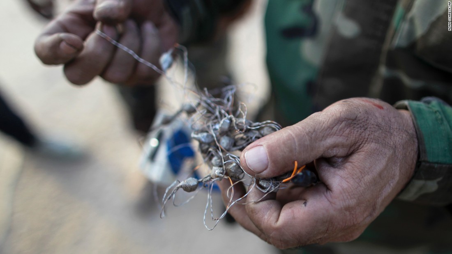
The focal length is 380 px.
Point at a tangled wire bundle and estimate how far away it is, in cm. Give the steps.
Location: (218, 138)
Endpoints: (98, 30), (264, 196)
Size in pixels = sqrt((264 - 98)^2 + (196 - 30)^2) = 235 px
Actual size ≈ 15.0 cm
Distance from the camera = focal length * actual size / size in pixels = 380 * 15.0 / 235 = 24.3 cm
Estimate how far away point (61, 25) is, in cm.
27.2
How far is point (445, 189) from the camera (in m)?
0.23
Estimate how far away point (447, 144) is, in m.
0.22
